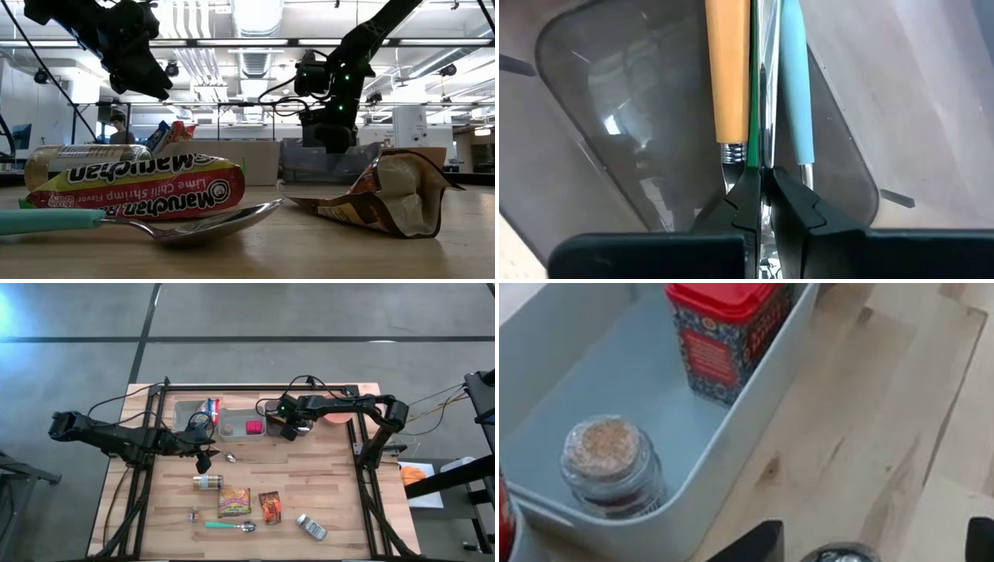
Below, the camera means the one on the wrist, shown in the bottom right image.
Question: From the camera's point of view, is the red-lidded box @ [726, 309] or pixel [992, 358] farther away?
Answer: pixel [992, 358]

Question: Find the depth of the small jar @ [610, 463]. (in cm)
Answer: 22

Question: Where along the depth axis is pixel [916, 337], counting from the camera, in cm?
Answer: 34

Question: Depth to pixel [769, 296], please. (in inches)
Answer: 10

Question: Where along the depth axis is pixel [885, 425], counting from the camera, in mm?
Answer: 301

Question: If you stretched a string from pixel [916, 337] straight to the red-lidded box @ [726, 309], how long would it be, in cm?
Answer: 17

